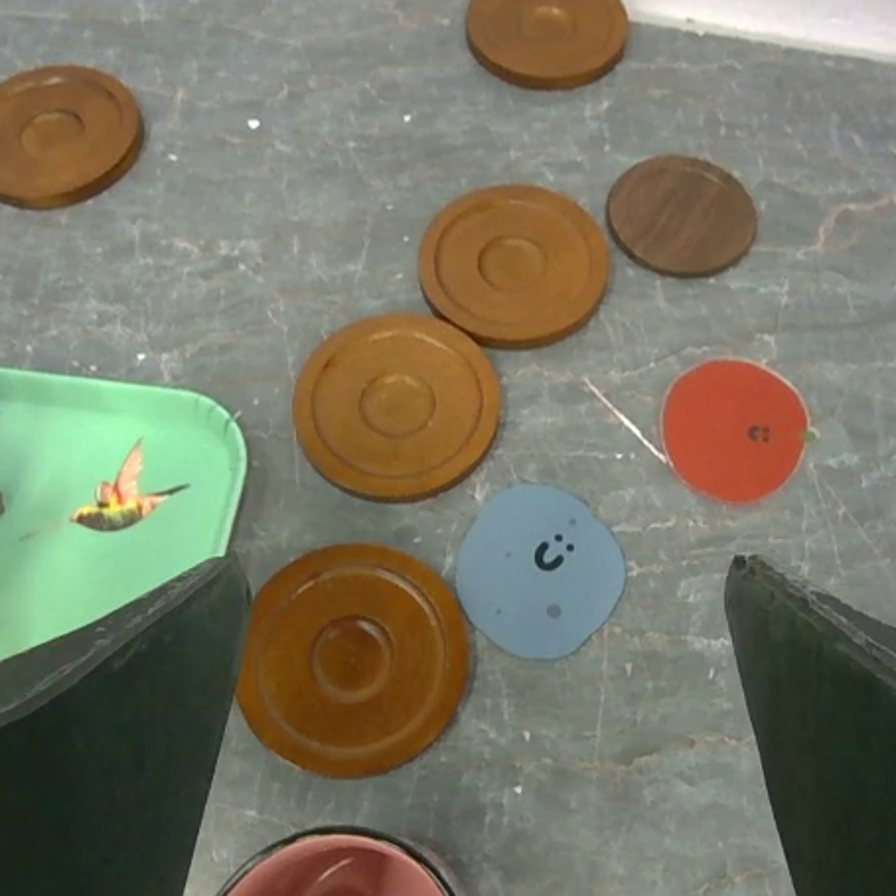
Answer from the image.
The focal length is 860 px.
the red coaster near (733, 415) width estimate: 3.1 inches
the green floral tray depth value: 16.7 inches
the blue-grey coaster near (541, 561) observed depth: 16.7 inches
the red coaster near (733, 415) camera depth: 18.2 inches
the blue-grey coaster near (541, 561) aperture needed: 3.2 inches
